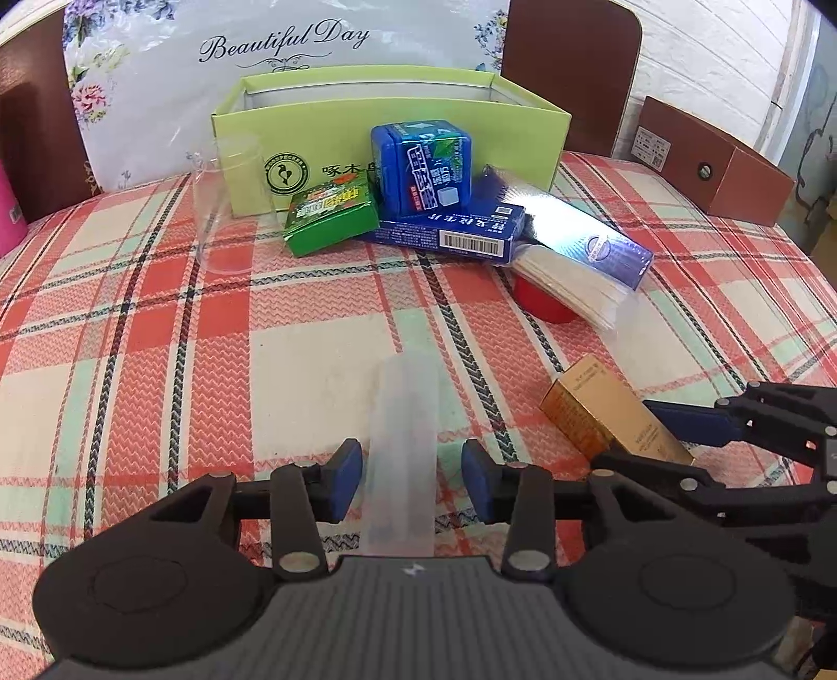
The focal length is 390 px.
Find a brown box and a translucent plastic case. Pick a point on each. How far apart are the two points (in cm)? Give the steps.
Brown box: pixel (717, 167), depth ≈ 33.9 cm
Translucent plastic case: pixel (403, 449), depth ≈ 15.3 cm
Difference across the image ≈ 48.2 cm
Depth difference = 33.9 - 15.3 = 18.6 cm
Total distance = √(difference across the image² + depth difference²) = √(48.2² + 18.6²) = 51.7 cm
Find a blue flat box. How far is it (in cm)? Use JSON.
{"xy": [455, 230], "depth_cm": 22.9}
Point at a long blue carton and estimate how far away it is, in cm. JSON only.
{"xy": [575, 230], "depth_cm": 24.9}
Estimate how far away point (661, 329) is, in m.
0.239
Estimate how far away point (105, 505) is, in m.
0.129
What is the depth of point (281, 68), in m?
0.298
